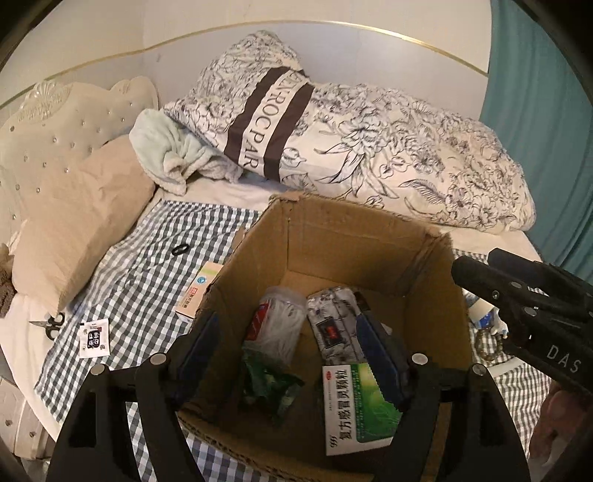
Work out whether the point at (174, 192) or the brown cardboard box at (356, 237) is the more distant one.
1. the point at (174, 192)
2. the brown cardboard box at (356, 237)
1
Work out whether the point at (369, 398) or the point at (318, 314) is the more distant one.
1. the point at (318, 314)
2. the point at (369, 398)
1
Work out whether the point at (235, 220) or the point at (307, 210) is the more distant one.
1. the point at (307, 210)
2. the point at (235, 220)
2
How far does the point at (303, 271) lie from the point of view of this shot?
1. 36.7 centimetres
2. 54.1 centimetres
1
